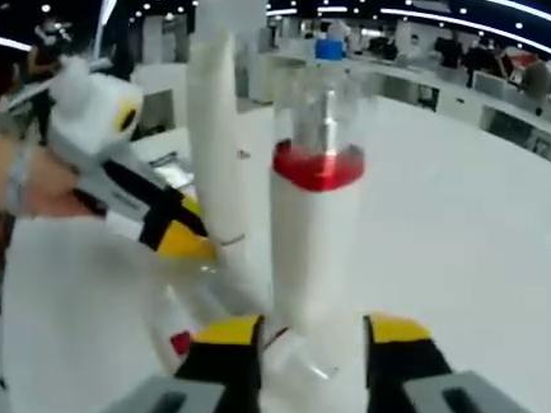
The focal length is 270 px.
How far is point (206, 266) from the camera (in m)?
0.23
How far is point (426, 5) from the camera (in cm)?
329.7
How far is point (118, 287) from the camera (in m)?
0.19
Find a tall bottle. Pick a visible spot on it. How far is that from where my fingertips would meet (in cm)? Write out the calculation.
Where the fingertips would meet: pixel (335, 310), depth ≈ 12.8 cm
Tall bottle: pixel (318, 156), depth ≈ 11.4 cm
Forward = object depth − fingertip depth = 11.4 − 12.8 = -1.4 cm
Right of the fingertips ≈ -0.9 cm
Down from the fingertips ≈ -7.5 cm
Distance = √(forward² + right² + down²) = √((-1.4)² + (-0.9)² + (-7.5)²) = 7.7 cm
